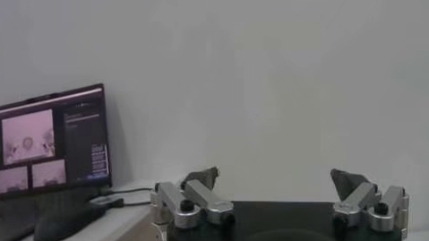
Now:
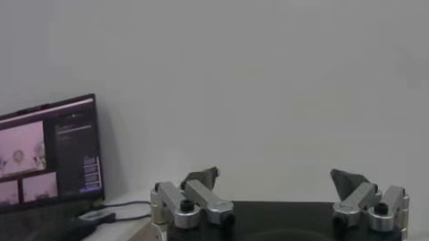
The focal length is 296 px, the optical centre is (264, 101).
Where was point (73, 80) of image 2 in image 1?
[82, 69]
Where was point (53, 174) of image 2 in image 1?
[61, 161]
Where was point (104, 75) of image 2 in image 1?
[112, 65]
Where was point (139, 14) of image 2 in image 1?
[147, 6]
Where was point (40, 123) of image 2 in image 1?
[49, 111]
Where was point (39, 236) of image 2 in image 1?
[52, 217]
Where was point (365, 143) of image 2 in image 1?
[367, 137]
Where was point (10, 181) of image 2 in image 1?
[19, 167]
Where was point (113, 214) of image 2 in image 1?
[121, 199]
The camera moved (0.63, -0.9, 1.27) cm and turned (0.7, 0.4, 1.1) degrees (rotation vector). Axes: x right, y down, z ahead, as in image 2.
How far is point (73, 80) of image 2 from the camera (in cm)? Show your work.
Same point in image 1: (82, 69)
Lens distortion: small
Without the rotation = (82, 69) rotated by (-0.7, -0.4, -1.1) degrees = (79, 76)
Parallax in x = 79 - 73 = 6 px, too small to triangulate
Depth by eye ~ 70.8 cm
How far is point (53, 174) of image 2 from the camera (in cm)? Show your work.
Same point in image 1: (61, 161)
Lens distortion: small
Without the rotation = (61, 161) rotated by (-0.7, -0.4, -1.1) degrees = (59, 169)
Parallax in x = 59 - 53 = 6 px, too small to triangulate
Depth by eye ~ 67.2 cm
